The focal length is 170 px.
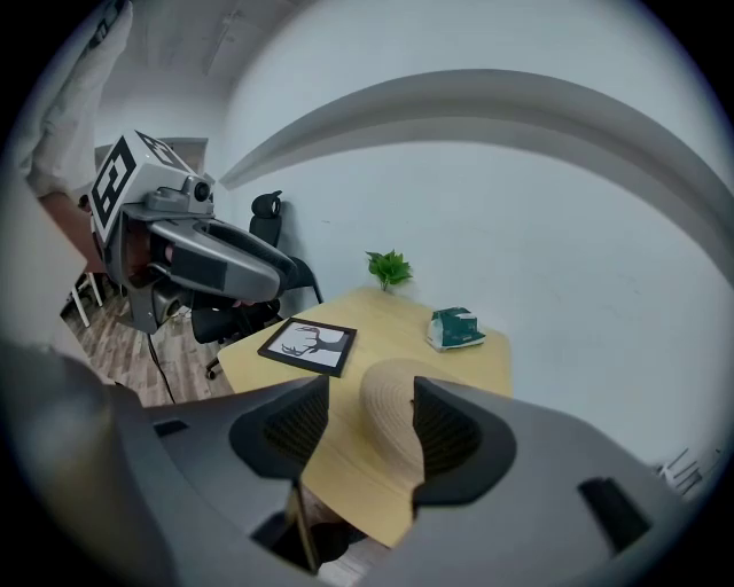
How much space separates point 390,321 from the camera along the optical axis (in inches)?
21.61

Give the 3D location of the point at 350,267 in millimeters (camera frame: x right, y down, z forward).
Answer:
(-101, -129, 852)

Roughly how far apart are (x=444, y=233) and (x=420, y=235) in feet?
0.291

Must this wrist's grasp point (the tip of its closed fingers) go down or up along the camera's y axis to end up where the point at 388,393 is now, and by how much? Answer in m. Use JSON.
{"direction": "down", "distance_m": 0.100}

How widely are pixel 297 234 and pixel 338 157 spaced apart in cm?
54.6

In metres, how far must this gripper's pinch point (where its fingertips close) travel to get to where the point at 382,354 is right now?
0.323

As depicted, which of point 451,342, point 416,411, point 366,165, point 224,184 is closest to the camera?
point 416,411

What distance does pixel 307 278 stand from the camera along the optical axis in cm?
102.0

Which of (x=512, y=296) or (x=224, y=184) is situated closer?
(x=512, y=296)

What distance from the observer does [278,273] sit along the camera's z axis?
0.363 feet

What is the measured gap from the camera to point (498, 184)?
1.322 feet

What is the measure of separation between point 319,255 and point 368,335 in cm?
66.5

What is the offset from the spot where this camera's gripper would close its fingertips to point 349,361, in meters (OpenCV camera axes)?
(-0.042, 0.104, 0.276)

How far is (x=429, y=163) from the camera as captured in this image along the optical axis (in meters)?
0.501

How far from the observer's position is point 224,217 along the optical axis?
2227 millimetres

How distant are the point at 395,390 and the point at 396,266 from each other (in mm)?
486

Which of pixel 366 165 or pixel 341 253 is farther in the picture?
pixel 341 253

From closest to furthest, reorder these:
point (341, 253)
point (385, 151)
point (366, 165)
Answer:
point (385, 151), point (366, 165), point (341, 253)

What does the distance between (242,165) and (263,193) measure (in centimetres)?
48.3

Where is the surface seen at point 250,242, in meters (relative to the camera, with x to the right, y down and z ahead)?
(-0.118, -0.050, 0.147)

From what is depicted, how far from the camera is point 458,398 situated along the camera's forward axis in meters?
0.068

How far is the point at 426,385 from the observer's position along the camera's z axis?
8.9cm

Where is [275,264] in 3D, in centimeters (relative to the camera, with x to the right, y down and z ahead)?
(-8.3, -2.6, 14.0)

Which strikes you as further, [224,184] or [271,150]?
[224,184]

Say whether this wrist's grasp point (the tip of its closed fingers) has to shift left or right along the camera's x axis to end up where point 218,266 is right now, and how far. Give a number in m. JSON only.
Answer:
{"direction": "left", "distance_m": 0.086}

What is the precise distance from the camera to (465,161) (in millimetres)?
435

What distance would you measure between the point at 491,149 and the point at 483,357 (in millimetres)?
623
